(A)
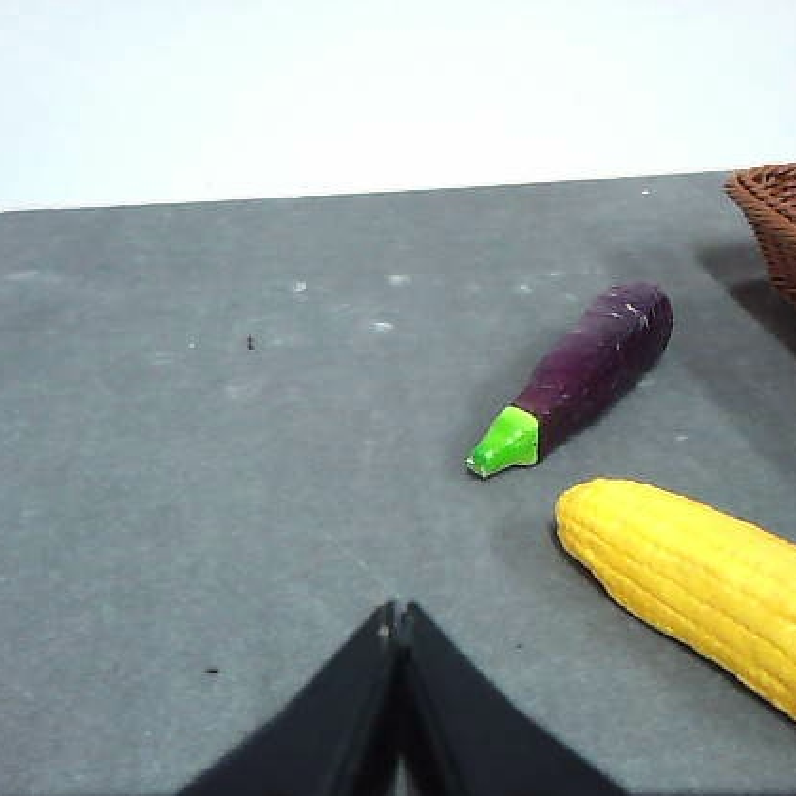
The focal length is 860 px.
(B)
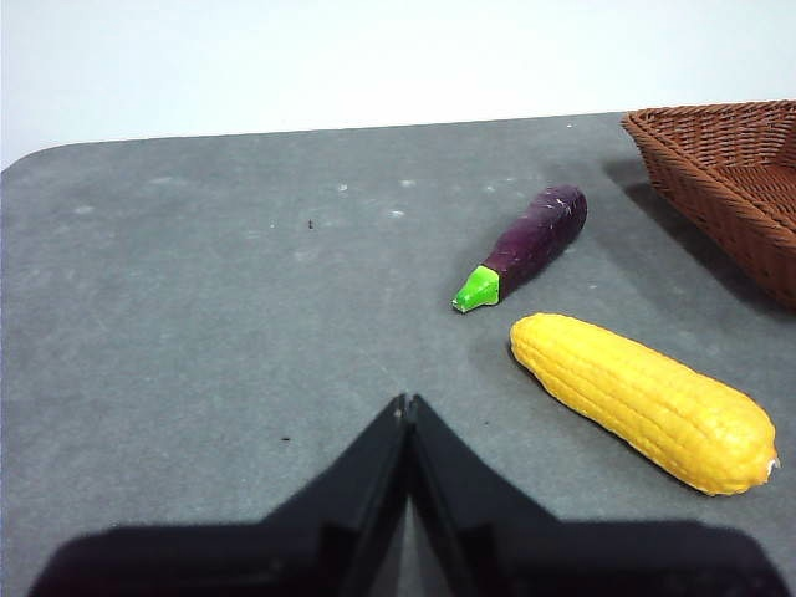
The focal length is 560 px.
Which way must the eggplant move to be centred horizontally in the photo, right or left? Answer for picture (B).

Left.

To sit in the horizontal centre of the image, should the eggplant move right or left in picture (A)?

Left.

